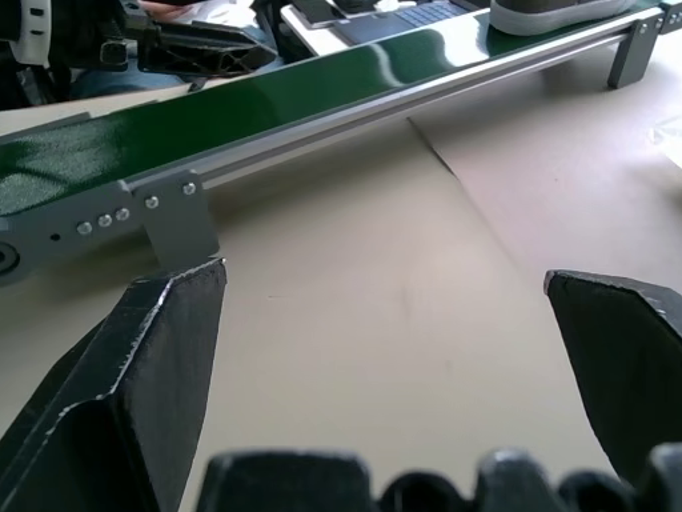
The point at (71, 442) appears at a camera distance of 2.3 in.
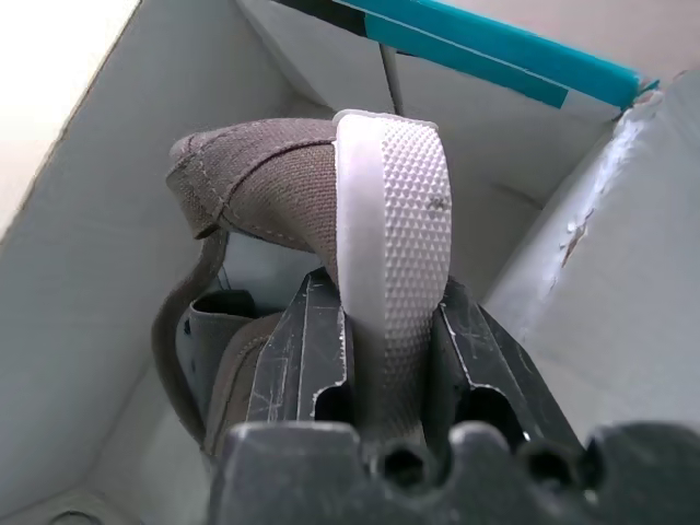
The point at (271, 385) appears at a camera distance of 2.4 in.
